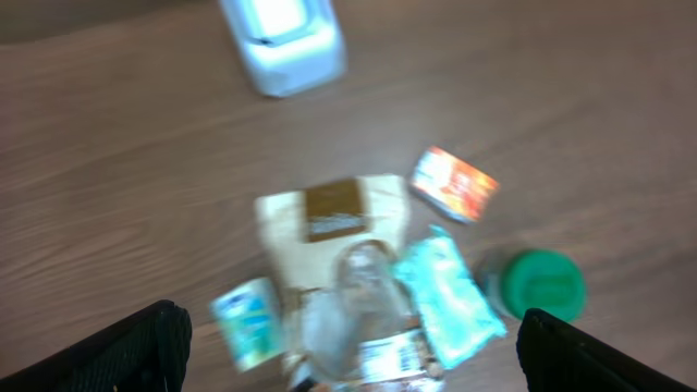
(1) Which direction on screen, down or up, brings the teal packet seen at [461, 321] to the white barcode scanner?
Solution: Up.
(2) In the image, is the white barcode scanner down or up with respect to the green-lidded jar?
Solution: Up.
(3) in this photo, which way does the teal packet have to slide to end up at the white barcode scanner: right or left?
Solution: Left.
(4) Is a gripper opening of 10 cm too small to fit around the teal packet?
Solution: No.
